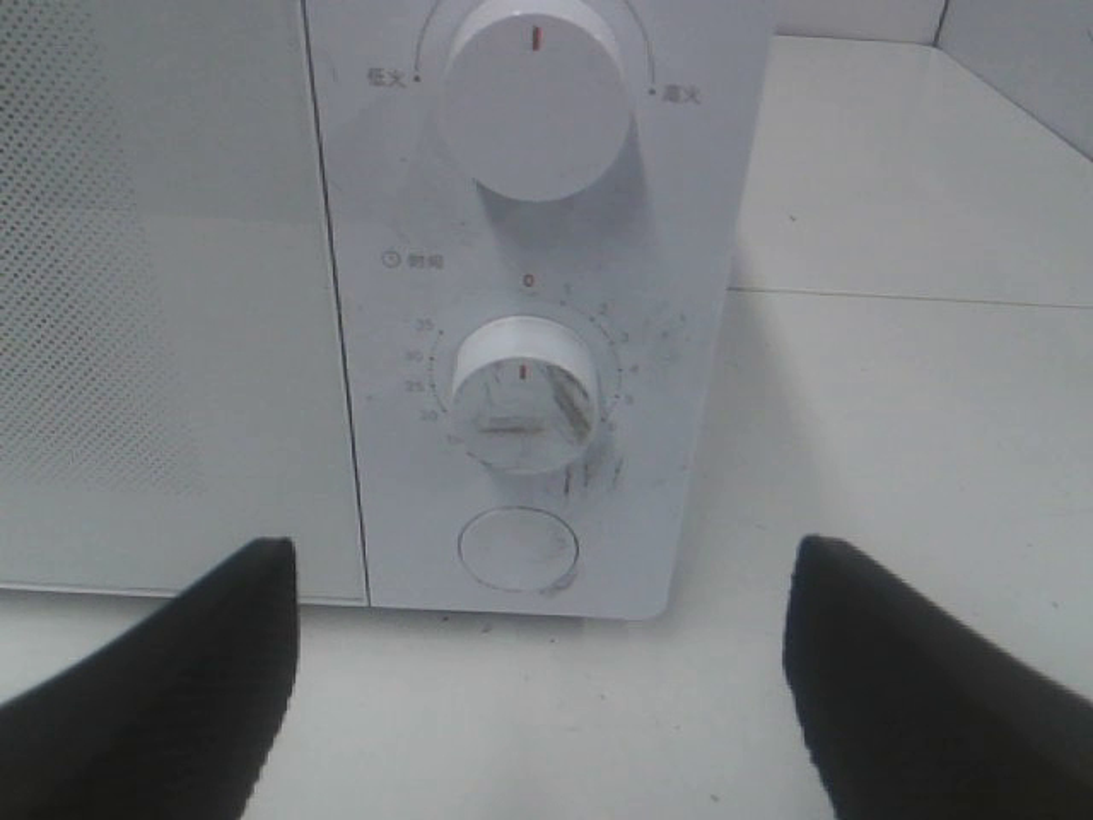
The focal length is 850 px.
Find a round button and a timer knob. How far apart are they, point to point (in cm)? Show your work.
Round button: at (518, 547), depth ≈ 25.5 cm
Timer knob: at (528, 392), depth ≈ 20.2 cm
Difference across the image ≈ 4.8 cm
Depth difference = 25.5 - 20.2 = 5.3 cm
Straight-line distance = √(difference across the image² + depth difference²) = √(4.8² + 5.3²) = 7.2 cm
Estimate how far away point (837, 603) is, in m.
0.105
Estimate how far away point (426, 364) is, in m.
0.218
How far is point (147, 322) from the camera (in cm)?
21.5
